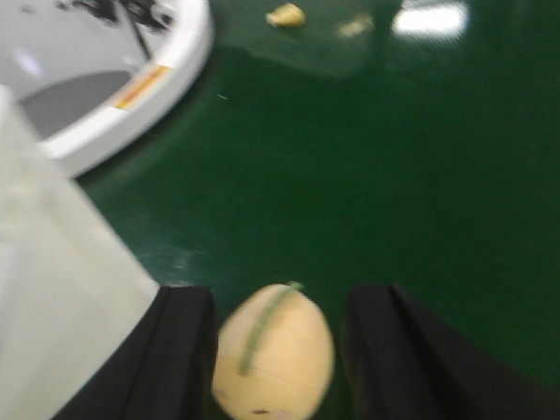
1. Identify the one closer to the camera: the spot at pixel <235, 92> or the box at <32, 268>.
box at <32, 268>
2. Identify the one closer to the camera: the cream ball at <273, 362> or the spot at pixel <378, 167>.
cream ball at <273, 362>
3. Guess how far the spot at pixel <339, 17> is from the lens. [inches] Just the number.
23.8
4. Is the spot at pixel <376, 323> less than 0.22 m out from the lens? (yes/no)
Yes
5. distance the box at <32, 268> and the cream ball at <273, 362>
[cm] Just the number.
14.3
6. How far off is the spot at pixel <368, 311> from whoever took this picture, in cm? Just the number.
10.2
